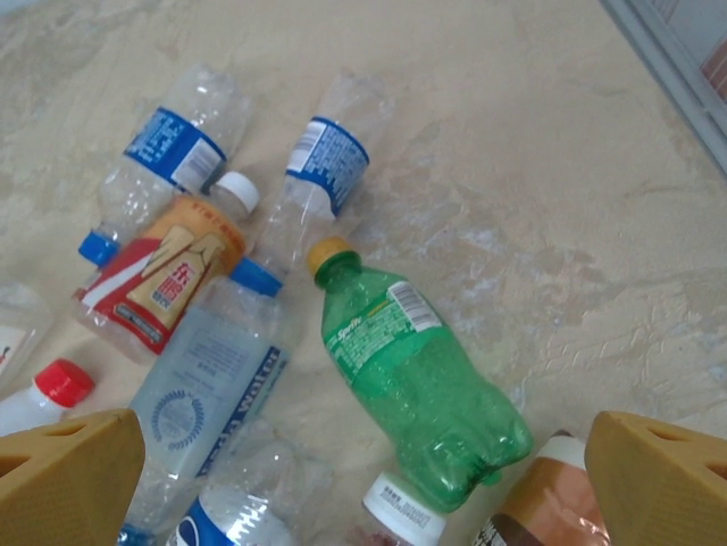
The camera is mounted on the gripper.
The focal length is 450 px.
**Question:** In the hand cam, gripper up or down to aim squarely at the brown Nescafe bottle at pixel [549, 509]? Reply in plain English.
**Answer:** Down in the wrist-cam view.

**Question:** Looking down the gripper's axis, how far ahead of the tips is the brown Nescafe bottle at pixel [549, 509]? Measure in mm. Reply in plain English.
**Answer:** 53 millimeters more.

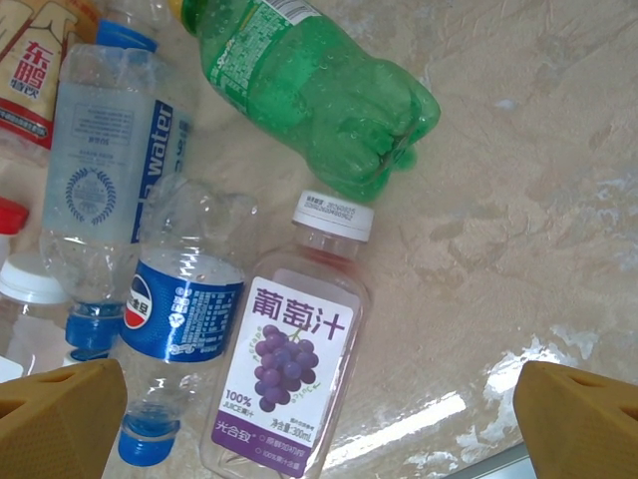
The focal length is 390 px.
**Question:** In the hand cam, gripper up or down to aim squarely at the green bottle at pixel [344, 107]? Reply in plain English.
**Answer:** Up in the wrist-cam view.

**Question:** Looking down the gripper's axis, how far ahead of the tips is the blue-labelled bottle at pixel [197, 229]? Measure in mm. Reply in plain English.
**Answer:** 97 millimeters more.

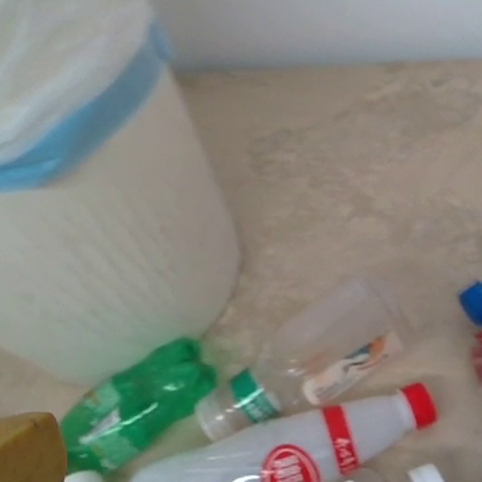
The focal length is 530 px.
**Question:** Looking down the gripper's axis, how far ahead of the tips is the green bottle at pixel [129, 410]? Measure in mm. Reply in plain English.
**Answer:** 219 millimeters more.

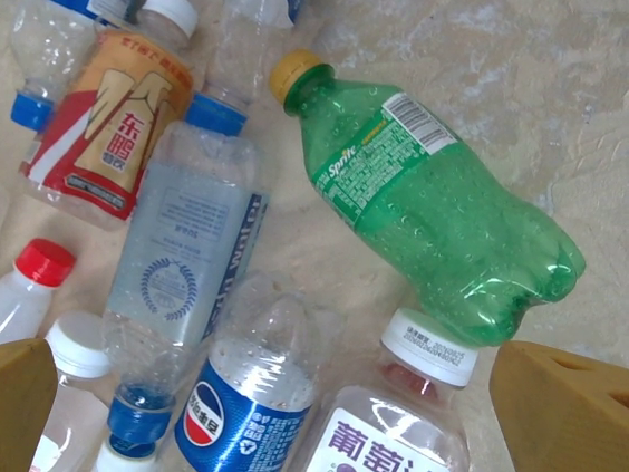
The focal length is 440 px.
**Question:** Looking down the gripper's axis, how far ahead of the tips is the green bottle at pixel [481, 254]? Measure in mm. Reply in plain English.
**Answer:** 68 millimeters more.

